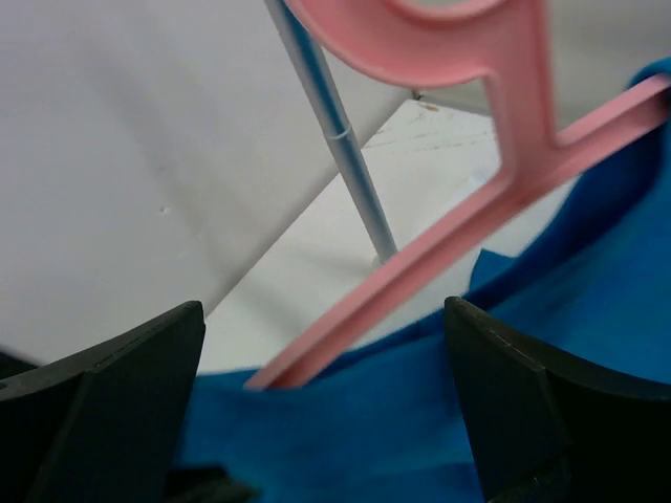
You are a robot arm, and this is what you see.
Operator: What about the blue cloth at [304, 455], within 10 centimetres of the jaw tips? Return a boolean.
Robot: true
